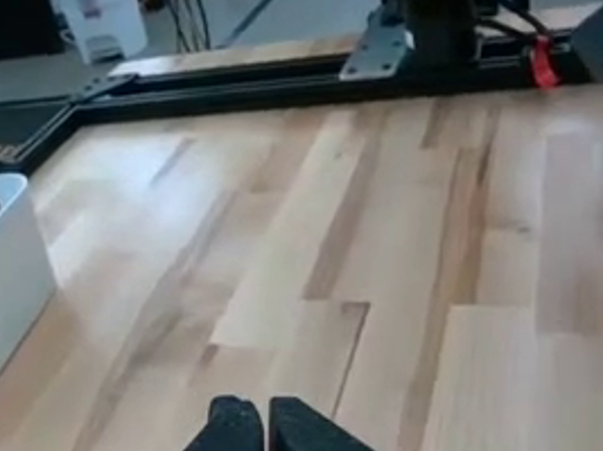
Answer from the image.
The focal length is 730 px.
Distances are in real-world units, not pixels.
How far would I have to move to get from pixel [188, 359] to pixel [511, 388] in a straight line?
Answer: About 17.3 centimeters.
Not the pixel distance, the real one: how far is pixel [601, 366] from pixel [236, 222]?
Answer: About 26.6 centimeters.
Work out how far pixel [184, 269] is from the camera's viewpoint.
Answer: About 49.3 centimeters.
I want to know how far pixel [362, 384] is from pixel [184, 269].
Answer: About 17.1 centimeters.
